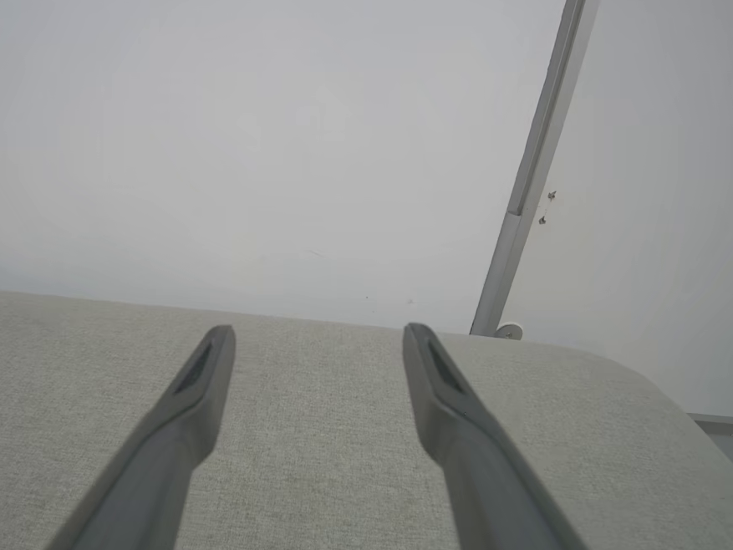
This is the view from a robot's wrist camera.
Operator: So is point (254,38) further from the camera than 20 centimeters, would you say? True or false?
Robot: true
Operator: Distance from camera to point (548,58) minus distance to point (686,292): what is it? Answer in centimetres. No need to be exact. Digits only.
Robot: -20
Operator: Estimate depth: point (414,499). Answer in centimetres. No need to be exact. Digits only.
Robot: 27
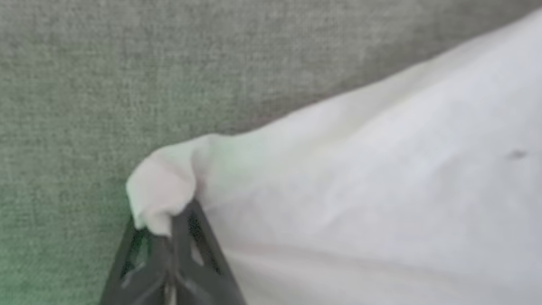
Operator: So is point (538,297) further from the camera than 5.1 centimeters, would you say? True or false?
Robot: true
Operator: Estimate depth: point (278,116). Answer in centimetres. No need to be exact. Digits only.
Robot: 10
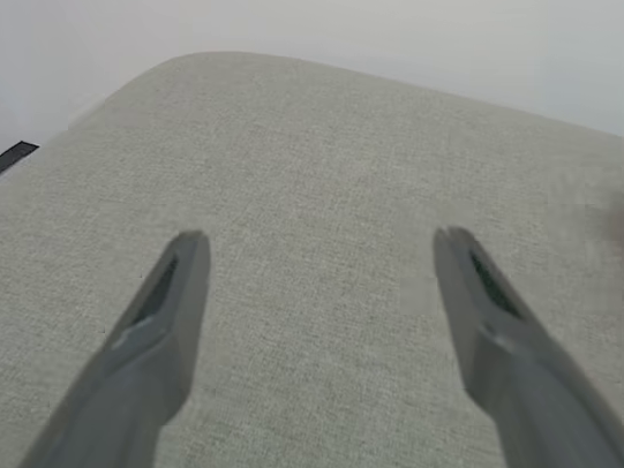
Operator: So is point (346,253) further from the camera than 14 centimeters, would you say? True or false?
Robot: true
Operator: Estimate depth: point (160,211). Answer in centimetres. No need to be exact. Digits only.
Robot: 31
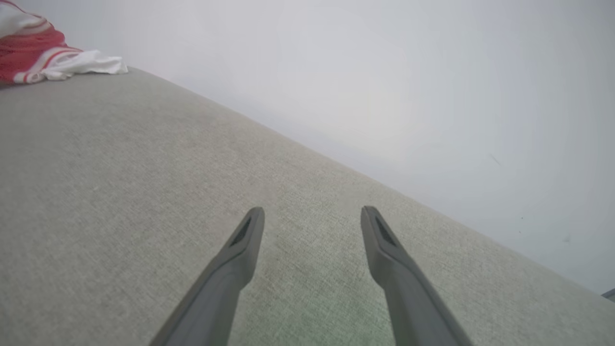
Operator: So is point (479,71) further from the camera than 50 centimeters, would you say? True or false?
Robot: false
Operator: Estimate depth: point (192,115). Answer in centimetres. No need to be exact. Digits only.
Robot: 30
